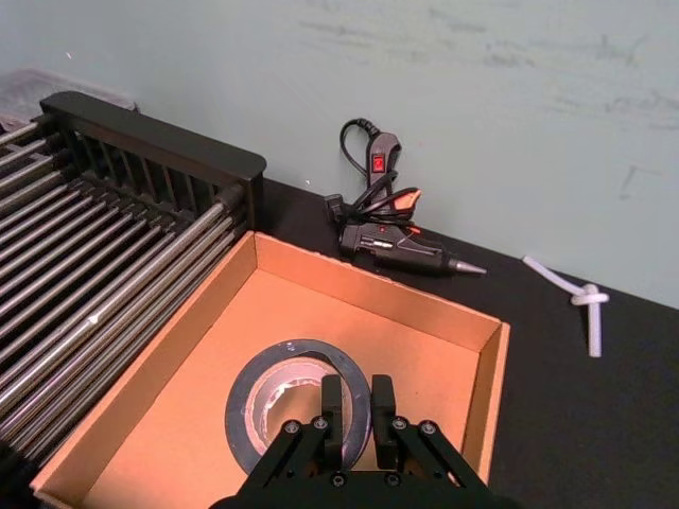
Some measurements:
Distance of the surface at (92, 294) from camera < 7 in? No.
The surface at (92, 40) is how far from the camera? ~16.8 in.
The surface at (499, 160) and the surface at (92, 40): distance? ~16.5 in.
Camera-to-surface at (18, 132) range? ~13.2 in.
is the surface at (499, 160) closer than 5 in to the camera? No.
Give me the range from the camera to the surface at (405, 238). ~13.7 in.
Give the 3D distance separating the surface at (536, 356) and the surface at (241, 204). ~9.7 in.
